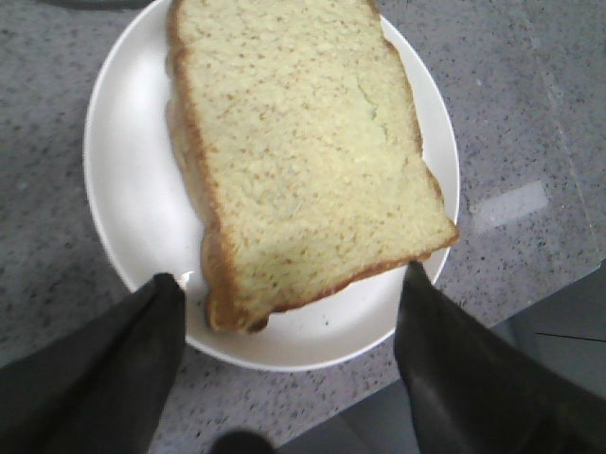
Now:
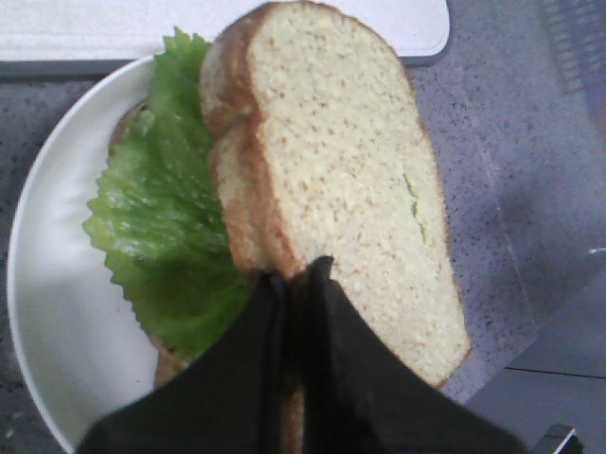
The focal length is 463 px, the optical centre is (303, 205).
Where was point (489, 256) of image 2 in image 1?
[545, 179]
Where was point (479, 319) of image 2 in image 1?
[530, 238]
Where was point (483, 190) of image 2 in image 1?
[542, 112]
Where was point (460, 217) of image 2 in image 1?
[513, 137]
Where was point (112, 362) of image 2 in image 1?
[168, 226]
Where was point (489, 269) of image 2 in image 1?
[545, 191]
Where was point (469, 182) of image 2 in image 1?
[526, 103]
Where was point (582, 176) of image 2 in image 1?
out of view
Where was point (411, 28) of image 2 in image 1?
out of view
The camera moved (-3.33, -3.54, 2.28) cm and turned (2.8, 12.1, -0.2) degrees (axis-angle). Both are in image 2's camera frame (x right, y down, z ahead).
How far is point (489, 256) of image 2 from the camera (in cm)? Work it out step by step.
In image 1: (545, 179)
Lens distortion: small
Without the rotation = (545, 179) rotated by (-2.8, -12.1, 0.2) degrees = (431, 204)
Shift in x = 431 - 489 = -58 px
Pixels from centre = 431 - 303 = 128 px
Depth = (focal length × move right - pixels from centre × move ahead) / shift = (463 × (-3.33) - 128 × 2.28) / (-58) = (-1541.79 - 291.84) / (-58) = -1833.63 / (-58) = 31.6 cm
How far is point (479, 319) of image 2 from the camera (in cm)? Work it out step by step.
In image 1: (530, 238)
Lens distortion: small
Without the rotation = (530, 238) rotated by (-2.8, -12.1, 0.2) degrees = (419, 258)
Shift in y = 258 - 319 = -61 px
Pixels from centre = 258 - 205 = 53 px
Depth = (focal length × move down - pixels from centre × move ahead) / shift = (463 × (-3.54) - 53 × 2.28) / (-61) = (-1639.02 - 120.84) / (-61) = -1759.86 / (-61) = 28.9 cm
